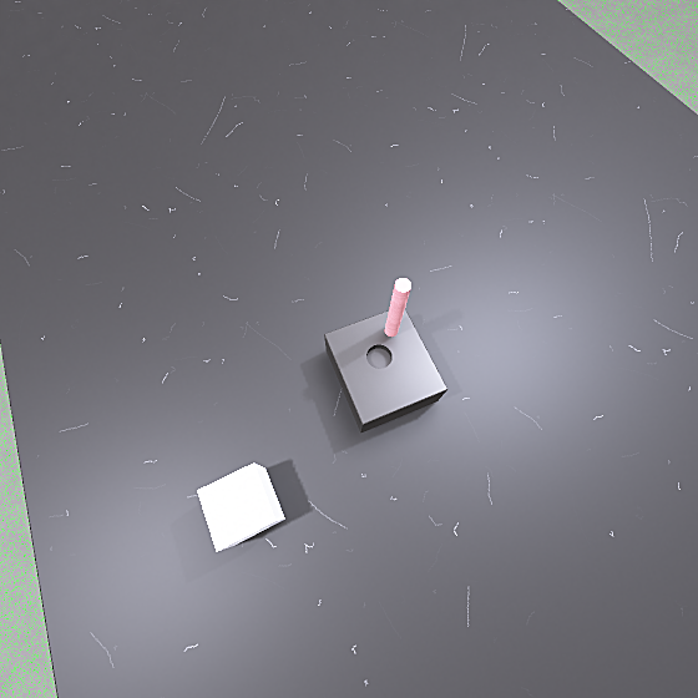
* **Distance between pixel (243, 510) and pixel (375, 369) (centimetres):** 12.3
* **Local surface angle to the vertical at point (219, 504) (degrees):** 90
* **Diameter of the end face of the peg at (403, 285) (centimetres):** 1.0
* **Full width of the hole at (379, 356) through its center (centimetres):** 1.8
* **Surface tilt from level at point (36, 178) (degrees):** 0
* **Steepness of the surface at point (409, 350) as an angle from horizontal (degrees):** 0
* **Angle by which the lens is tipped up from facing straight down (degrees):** 23
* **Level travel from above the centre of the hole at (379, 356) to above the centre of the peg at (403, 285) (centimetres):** 2.2
